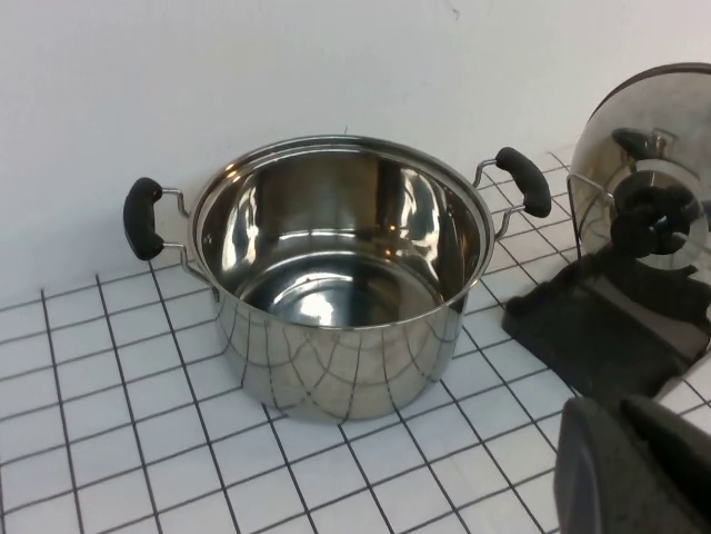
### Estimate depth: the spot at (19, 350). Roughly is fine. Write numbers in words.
fifty-nine centimetres

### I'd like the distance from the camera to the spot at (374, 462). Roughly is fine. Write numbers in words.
fifty-two centimetres

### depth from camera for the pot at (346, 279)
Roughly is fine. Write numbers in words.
sixty-five centimetres

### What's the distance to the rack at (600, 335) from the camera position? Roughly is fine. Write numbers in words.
sixty-one centimetres

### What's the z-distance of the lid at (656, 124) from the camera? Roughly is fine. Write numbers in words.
fifty-two centimetres

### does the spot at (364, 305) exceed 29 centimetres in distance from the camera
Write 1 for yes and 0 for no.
1

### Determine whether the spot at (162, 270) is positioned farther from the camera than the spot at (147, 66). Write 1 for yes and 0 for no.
1

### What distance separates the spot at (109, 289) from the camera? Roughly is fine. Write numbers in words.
sixty-five centimetres

